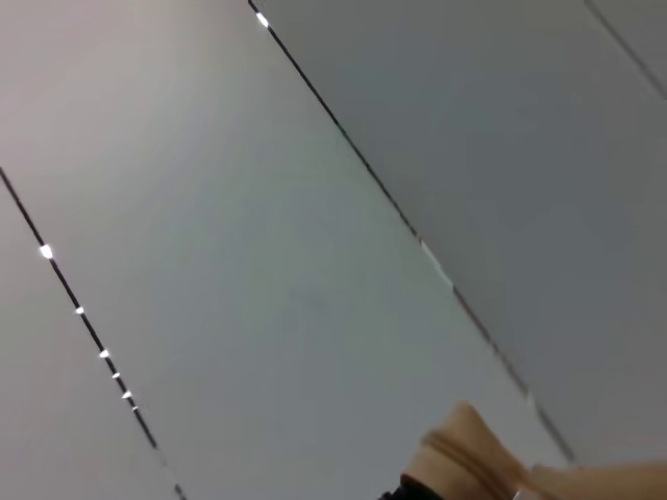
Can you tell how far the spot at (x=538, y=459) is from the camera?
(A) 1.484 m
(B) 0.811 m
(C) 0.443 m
B

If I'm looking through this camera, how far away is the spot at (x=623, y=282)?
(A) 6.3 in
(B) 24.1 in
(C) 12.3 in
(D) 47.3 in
B

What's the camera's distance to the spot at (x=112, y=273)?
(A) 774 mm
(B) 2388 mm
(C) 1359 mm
A

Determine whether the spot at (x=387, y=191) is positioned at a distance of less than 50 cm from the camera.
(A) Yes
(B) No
B

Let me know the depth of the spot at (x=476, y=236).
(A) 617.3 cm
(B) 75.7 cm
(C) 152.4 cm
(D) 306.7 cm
B

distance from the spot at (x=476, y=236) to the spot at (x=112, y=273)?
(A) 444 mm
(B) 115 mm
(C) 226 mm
A

